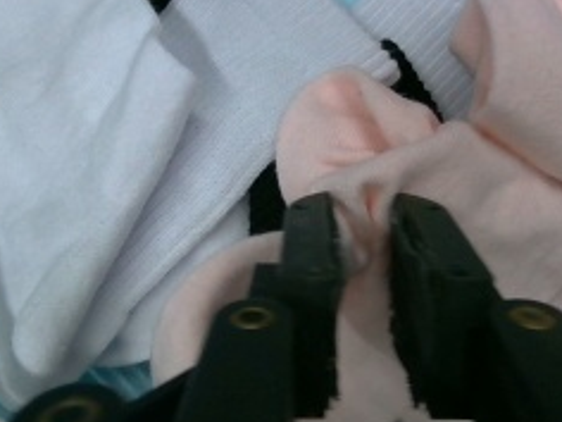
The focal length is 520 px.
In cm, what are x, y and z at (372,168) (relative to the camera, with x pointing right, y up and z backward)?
(1.7, 0.8, -9.4)

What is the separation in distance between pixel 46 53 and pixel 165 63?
0.169 feet

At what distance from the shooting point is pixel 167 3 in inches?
6.28

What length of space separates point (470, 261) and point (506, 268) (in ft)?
0.092

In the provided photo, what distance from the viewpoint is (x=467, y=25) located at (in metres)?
0.111

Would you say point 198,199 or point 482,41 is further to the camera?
point 198,199

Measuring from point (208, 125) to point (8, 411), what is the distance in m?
0.083

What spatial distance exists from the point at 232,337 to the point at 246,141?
2.88 inches

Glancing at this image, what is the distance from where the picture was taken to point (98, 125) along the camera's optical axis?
0.445ft

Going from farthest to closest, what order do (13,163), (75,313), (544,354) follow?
(13,163), (75,313), (544,354)

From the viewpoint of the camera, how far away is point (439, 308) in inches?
2.85

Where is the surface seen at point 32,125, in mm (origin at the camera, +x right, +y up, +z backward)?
(-68, 24, -147)

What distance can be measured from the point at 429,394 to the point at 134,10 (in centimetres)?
12.1

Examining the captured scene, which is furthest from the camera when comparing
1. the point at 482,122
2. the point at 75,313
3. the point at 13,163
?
the point at 13,163

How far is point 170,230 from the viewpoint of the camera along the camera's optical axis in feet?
0.447

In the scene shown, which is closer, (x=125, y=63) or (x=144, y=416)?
(x=144, y=416)

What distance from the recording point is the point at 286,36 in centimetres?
13.9

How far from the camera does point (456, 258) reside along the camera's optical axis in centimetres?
7.7

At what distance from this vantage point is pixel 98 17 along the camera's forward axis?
0.148m

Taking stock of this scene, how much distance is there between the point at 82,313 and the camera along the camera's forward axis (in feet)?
0.418

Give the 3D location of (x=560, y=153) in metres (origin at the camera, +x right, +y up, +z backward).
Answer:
(0.060, 0.012, -0.107)

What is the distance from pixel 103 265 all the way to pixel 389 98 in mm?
78

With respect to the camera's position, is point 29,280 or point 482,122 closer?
point 482,122
